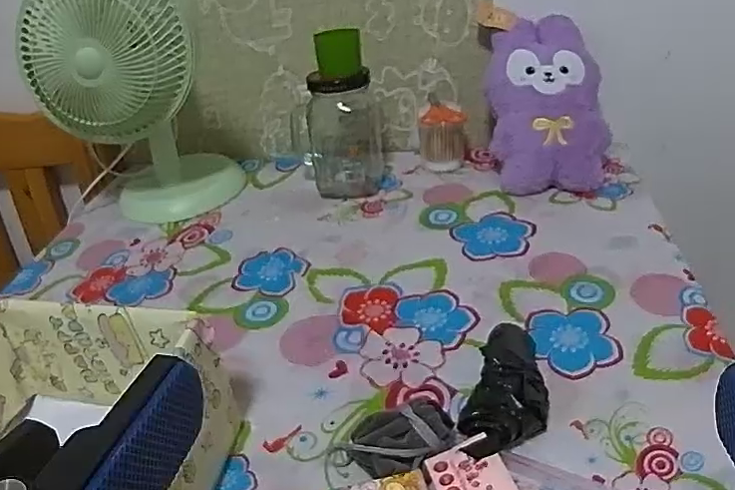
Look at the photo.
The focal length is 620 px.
[request] Which direction, right or left, would a robot push the purple plush toy to get it to the green desk fan?
A. right B. left
[reply] B
[request] With the gripper camera view in mind, would the purple plush toy be narrower than 0.16 m?
A. No B. Yes
[reply] B
[request] Which horizontal direction in the frame leads the green lid to the green desk fan?
A. right B. left
[reply] B
[request] Up or down: where is the purple plush toy in the image relative to the green lid?
A. down B. up
[reply] A
[request] Say whether the green desk fan appears up or down from the purple plush toy in the image.
A. down B. up
[reply] B
